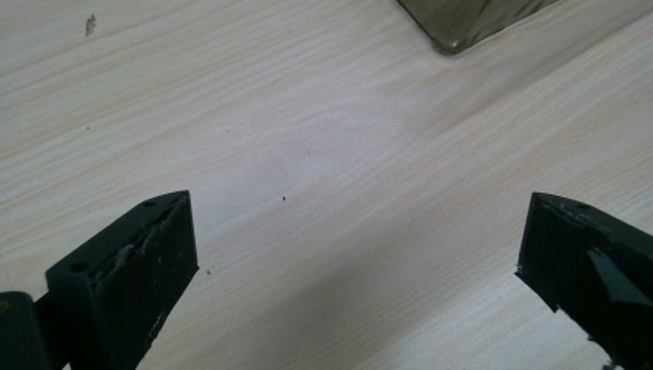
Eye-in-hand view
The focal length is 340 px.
Q1. From where the camera sits, does the point at (462, 23) lie nearer than point (596, 316)?
A1. no

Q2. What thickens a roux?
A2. Flour, cooked in fat

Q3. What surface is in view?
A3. Pale, light-grained wood

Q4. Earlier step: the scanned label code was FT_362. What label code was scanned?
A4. The scanned label code was FT_362.

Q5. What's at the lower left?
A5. It is a black gripper finger.

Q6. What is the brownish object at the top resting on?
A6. The wood-grain surface

Q7. how far away is point (373, 324) from the camera in this shot
A rough figure will do. Tell me briefly.
A7. That's 14 centimetres.

